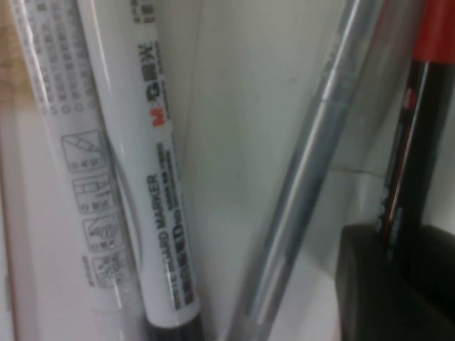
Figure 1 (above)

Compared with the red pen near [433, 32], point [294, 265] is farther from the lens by 2.9 cm.
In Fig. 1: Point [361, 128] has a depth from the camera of 10.8 cm.
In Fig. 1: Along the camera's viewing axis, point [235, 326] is 13.0 cm out.
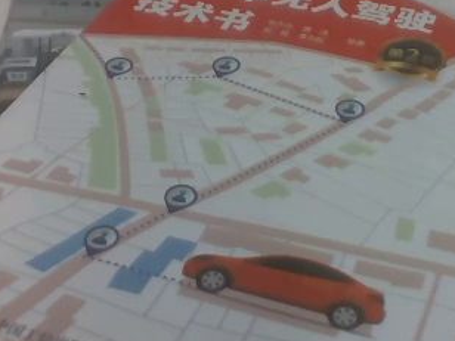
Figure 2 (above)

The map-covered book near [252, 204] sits 27.6 cm from the camera.
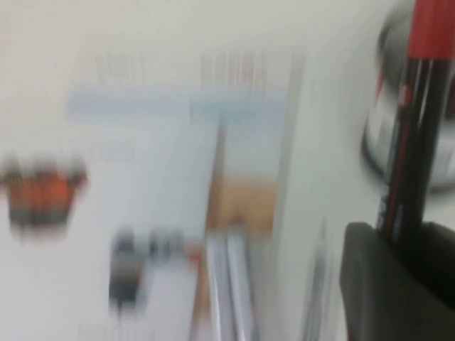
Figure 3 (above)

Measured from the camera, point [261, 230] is 32.3 cm away.
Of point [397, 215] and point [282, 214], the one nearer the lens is point [397, 215].
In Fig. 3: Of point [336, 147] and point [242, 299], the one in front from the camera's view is point [242, 299].
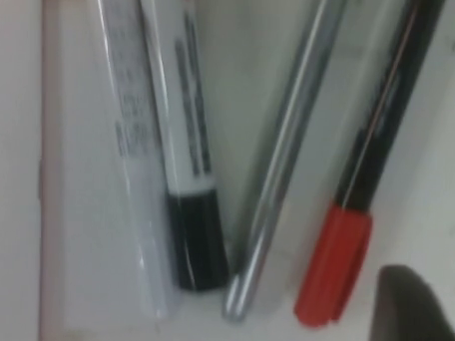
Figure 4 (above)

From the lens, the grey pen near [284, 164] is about 18.6 cm away.
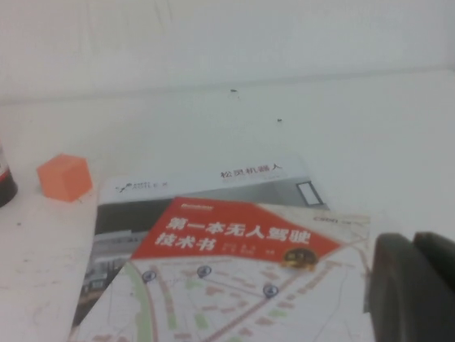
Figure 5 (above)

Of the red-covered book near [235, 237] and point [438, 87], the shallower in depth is the red-covered book near [235, 237].
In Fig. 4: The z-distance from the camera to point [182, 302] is 20.7 cm.
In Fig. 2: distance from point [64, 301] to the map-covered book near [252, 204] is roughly 6.3 cm
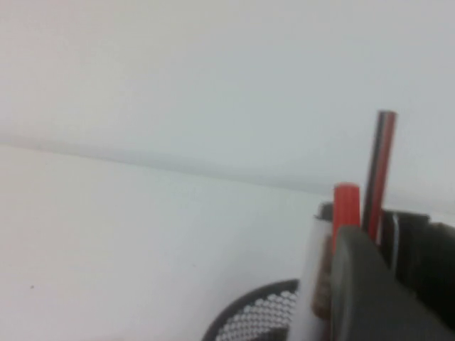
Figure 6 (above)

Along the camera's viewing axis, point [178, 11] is 47.1 cm out.
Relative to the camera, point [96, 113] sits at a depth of 57.4 cm.
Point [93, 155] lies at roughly 61.2 cm from the camera.
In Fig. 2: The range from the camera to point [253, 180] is 28.4 cm.
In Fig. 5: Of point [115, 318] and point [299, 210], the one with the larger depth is point [299, 210].
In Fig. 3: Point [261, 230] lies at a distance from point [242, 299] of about 5.6 cm.
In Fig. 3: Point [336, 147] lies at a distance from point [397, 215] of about 24.6 cm.
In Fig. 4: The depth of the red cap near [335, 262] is 18.9 cm.
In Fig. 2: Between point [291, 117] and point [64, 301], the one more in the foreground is point [64, 301].
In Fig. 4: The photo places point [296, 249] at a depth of 19.8 cm.
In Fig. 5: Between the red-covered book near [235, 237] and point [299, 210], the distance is 6.0 cm.
